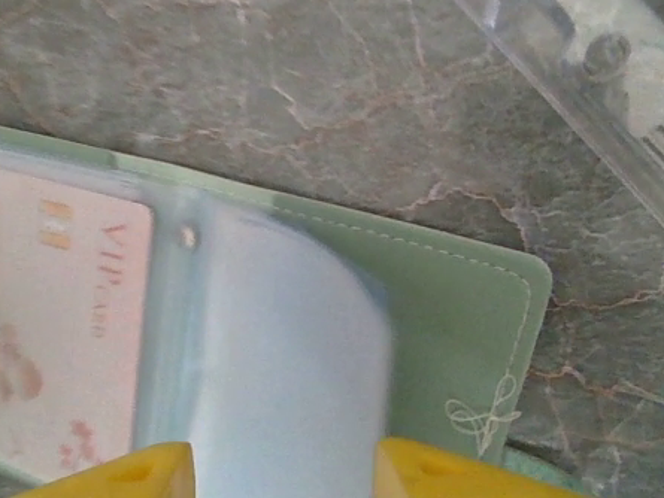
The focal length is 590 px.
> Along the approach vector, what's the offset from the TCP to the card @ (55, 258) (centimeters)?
Something like 6.2cm.
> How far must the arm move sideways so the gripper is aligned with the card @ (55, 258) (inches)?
Best guess: 2.2in left.
